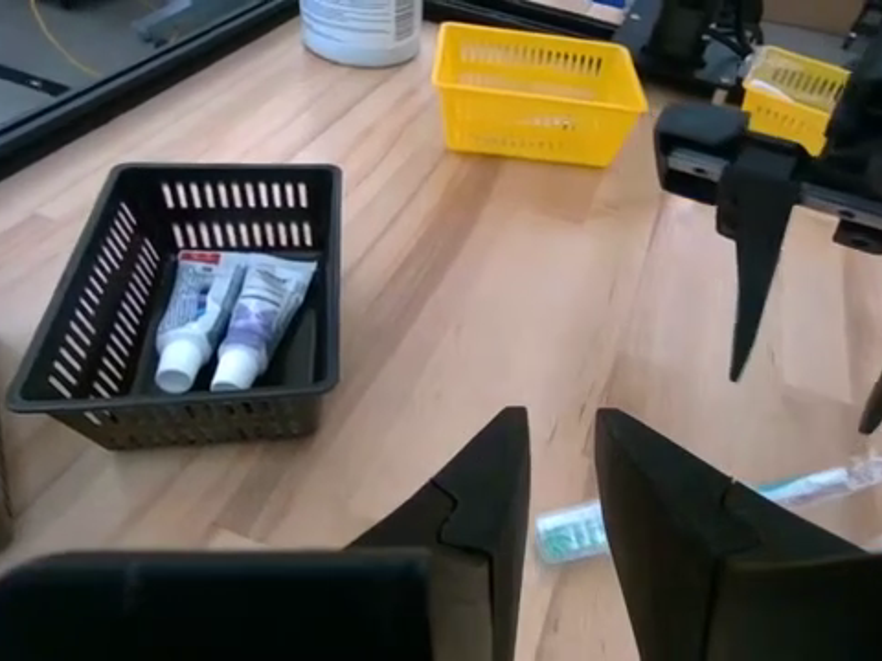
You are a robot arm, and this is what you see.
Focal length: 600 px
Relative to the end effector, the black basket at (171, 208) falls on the left.
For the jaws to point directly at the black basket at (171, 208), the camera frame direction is up.
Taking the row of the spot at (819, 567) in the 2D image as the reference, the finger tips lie above it.
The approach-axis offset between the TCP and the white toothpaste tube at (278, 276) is 22 cm.
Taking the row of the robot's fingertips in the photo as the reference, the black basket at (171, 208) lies above it.
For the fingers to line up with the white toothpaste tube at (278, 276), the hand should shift 14 cm left.
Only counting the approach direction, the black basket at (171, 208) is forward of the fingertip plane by 23 cm.
